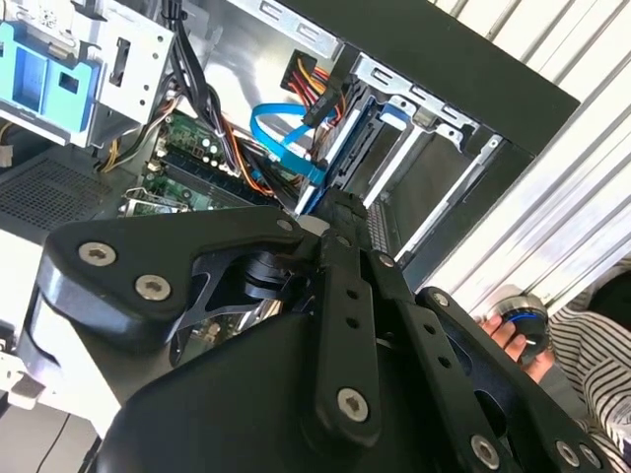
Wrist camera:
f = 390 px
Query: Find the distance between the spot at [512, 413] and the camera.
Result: The depth is 9.5 cm.
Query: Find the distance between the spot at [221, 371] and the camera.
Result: The depth is 6.9 cm.
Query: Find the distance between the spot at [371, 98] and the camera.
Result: The depth is 24.9 cm.
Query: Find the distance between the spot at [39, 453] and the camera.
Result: The depth is 143.2 cm.
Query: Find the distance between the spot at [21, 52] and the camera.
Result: The depth is 22.4 cm.
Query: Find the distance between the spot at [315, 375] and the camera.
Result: The depth is 6.9 cm.
